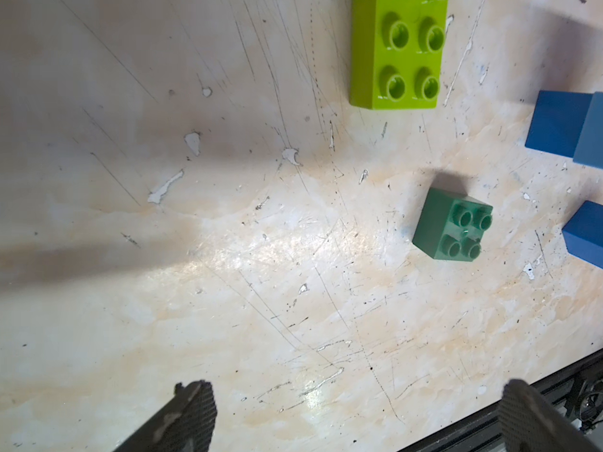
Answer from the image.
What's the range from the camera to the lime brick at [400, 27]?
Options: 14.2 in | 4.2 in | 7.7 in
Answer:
4.2 in
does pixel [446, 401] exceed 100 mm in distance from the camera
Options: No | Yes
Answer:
Yes
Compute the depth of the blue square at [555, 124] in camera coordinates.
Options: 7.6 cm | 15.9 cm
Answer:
15.9 cm
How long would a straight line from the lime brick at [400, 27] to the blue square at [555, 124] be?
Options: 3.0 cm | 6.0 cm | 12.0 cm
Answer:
12.0 cm
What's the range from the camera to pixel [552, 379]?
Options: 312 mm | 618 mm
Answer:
312 mm
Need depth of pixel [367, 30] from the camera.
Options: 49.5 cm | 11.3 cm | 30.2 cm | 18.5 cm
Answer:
11.3 cm
